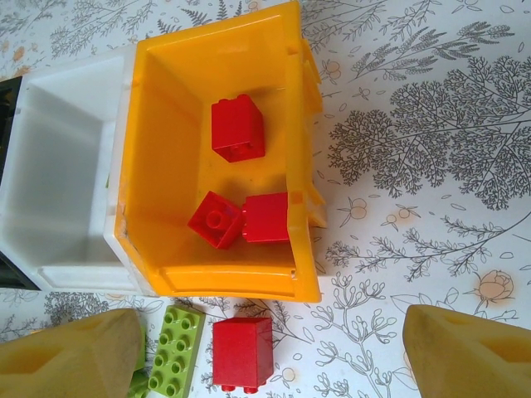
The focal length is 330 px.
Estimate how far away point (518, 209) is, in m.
0.20
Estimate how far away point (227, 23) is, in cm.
20.7
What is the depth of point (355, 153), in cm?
24.1
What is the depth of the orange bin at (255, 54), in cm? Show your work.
Real span ≈ 18.0 cm
Opposite edges: (216, 294), (229, 20)
Apparent span = √((229 − 216)² + (294 − 20)²) = 274 px
Depth = focal length × real span / apparent span = 330 × 18.0 / 274 = 21.7 cm
